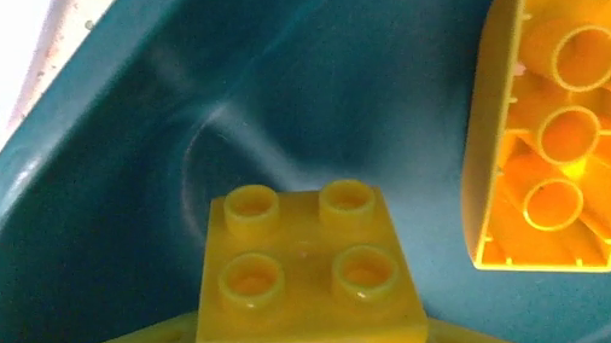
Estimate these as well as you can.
Prompt: For someone opposite the camera, to bring the oblong yellow lego at (563, 123) closer to the square yellow lego at (309, 275), should I say move it to your right or left?
(1) right (2) left
Response: 1

Prompt: If this image were split down the middle into two tiles, which tile would lack the oblong yellow lego at (563, 123), left or right?
(1) left (2) right
Response: 1

